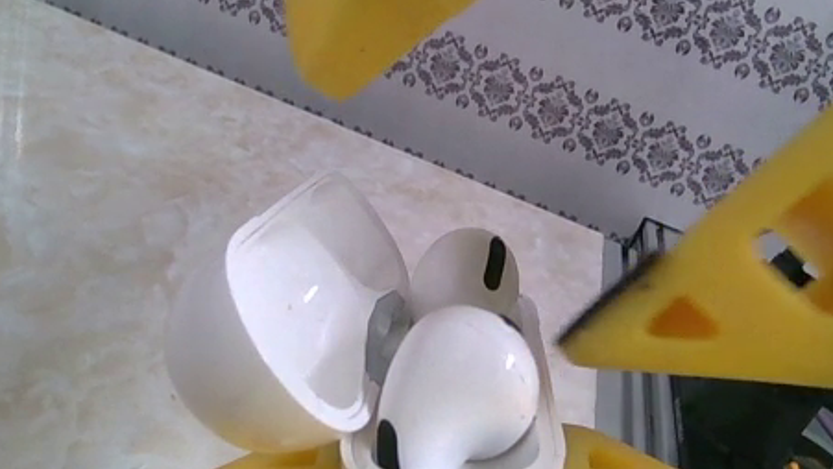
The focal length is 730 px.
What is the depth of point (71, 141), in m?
0.529
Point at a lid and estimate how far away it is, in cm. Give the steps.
Pixel: (274, 320)
Endpoints: (233, 236), (360, 427)
Size in pixels = √((360 − 233)² + (427 − 236)²) = 229 px
Actual size ≈ 2.1 cm
Depth = focal length × actual size ÷ size in pixels = 730 × 2.1 ÷ 229 = 6.7 cm
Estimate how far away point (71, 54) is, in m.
0.648
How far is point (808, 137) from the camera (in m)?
0.062
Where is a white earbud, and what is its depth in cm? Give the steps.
Pixel: (458, 401)
Endpoints: (383, 393), (538, 393)
Size in pixels = 538 − 383 = 155 px
Actual size ≈ 1.5 cm
Depth = focal length × actual size ÷ size in pixels = 730 × 1.5 ÷ 155 = 7.1 cm
